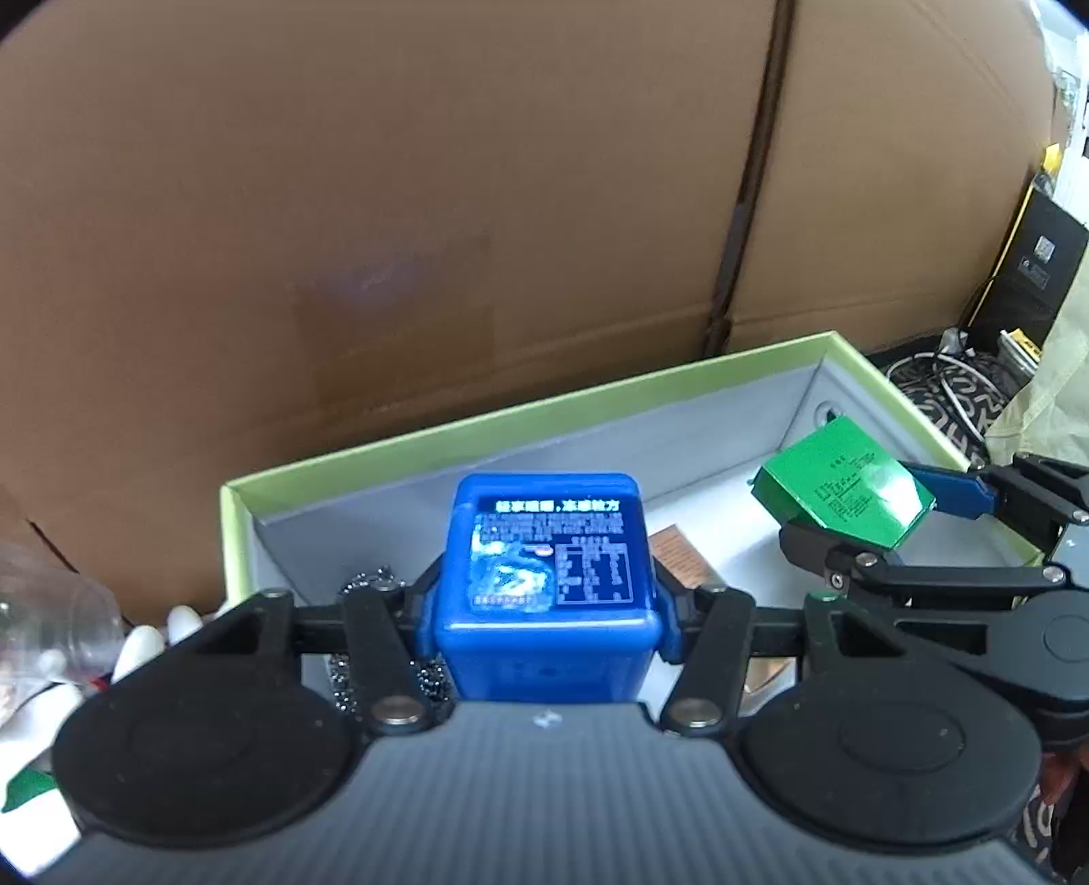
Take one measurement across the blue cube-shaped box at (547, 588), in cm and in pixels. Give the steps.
Physical span: about 4.8 cm
Opposite edges: (437, 588), (655, 588)
Span in the image = 655 - 437 = 218 px
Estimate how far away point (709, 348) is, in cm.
25.4
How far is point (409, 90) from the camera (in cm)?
11.0
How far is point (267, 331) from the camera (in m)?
0.136
